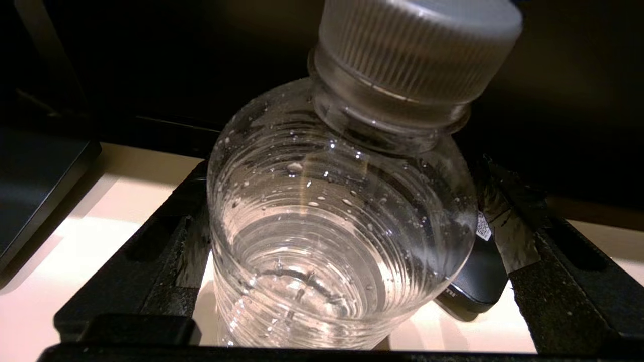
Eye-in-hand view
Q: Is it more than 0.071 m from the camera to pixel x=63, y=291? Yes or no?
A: Yes.
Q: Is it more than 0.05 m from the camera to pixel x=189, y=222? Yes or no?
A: Yes.
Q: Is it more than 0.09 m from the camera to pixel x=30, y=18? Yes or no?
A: Yes.
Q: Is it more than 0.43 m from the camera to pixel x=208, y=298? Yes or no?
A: No.
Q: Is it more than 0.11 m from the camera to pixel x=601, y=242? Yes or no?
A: Yes.
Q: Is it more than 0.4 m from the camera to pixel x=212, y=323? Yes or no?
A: No.
